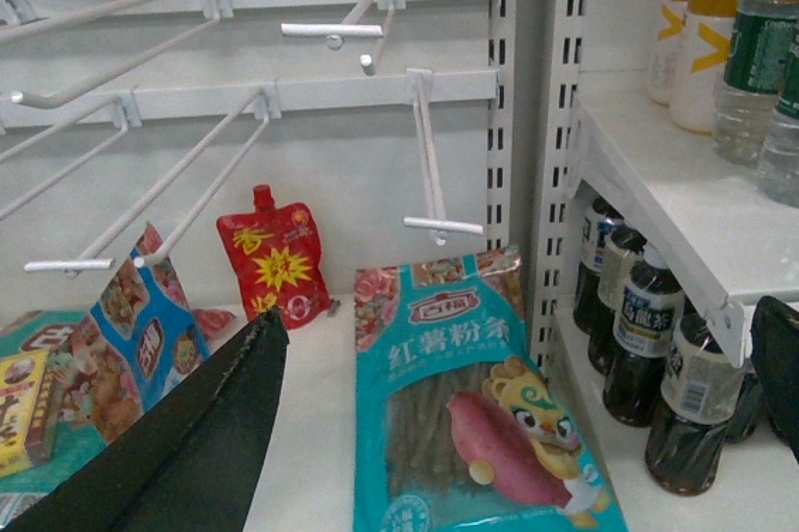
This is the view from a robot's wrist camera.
how far do the fingers have to go forward to get to the teal sweet-potato noodle packet seen at [473, 397]
Report lengths in centimeters. Use a full sentence.

The forward offset of the teal sweet-potato noodle packet seen at [473, 397] from the gripper's fingertips along the approach axis is 26.4cm.

